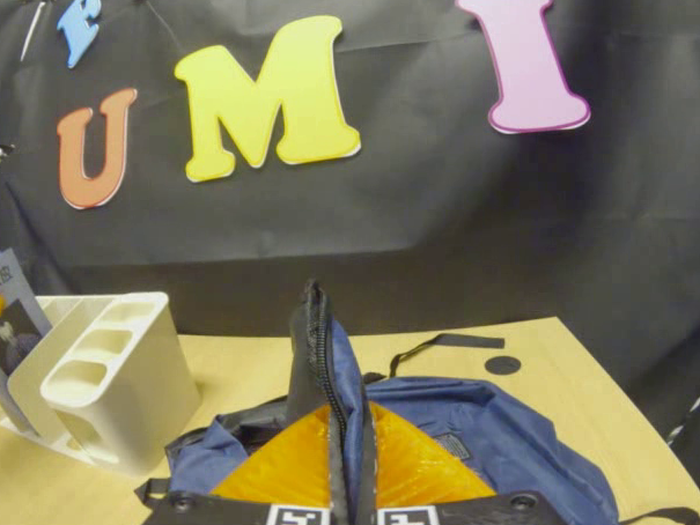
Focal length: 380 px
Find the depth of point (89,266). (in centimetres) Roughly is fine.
81 centimetres.
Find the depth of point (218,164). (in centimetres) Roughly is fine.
67 centimetres.
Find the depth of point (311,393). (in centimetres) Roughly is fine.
15 centimetres.
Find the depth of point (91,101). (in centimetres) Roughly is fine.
73 centimetres.
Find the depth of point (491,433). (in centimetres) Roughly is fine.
34 centimetres.
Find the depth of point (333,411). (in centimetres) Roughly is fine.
13 centimetres.
